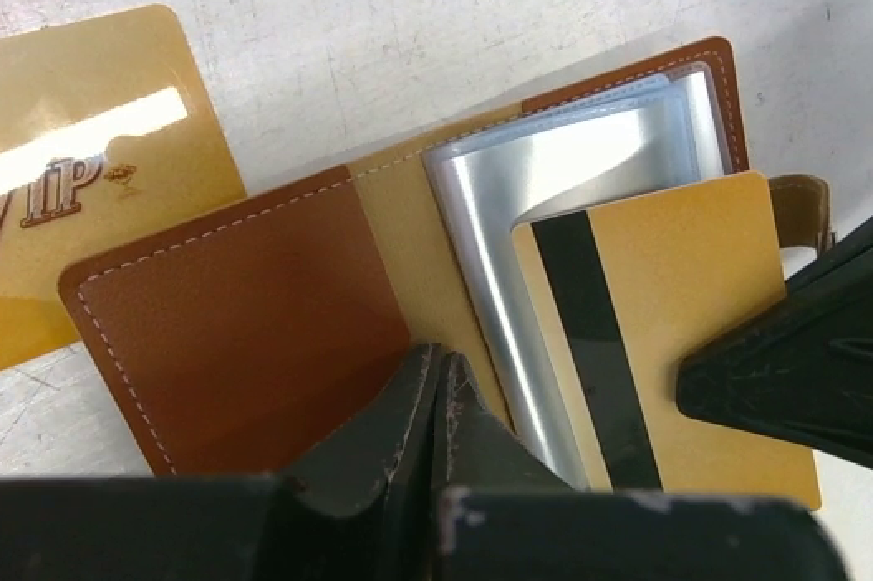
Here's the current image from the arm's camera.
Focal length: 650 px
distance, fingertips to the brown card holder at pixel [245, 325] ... 0.044 metres
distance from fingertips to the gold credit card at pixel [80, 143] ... 0.085 metres
